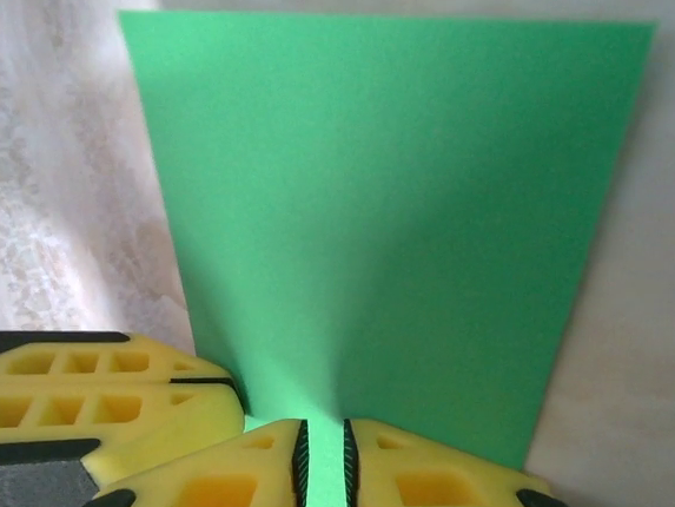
### For my depth test, please say which of the bright-green rectangle seen at (395,203) and the point at (239,429) is the farther object.
A. the bright-green rectangle seen at (395,203) B. the point at (239,429)
B

### For my depth test, please say which of the point at (154,441) and the point at (549,450) is the farther object.
A. the point at (154,441) B. the point at (549,450)
A

### For my depth test, please say which of the point at (88,197) and the point at (15,321) is the farther object.
A. the point at (15,321) B. the point at (88,197)
A

### depth from camera for the point at (494,356)
A. 3 in B. 4 in C. 7 in D. 12 in
A

### How far does the point at (15,321) sit from the point at (549,450)?
A. 18 in B. 26 in
A

### Let me know the depth of the point at (346,282).
A. 3 in B. 6 in
A

### How far is the bright-green rectangle seen at (395,203) located from the point at (494,356)? Round it.
1 in.

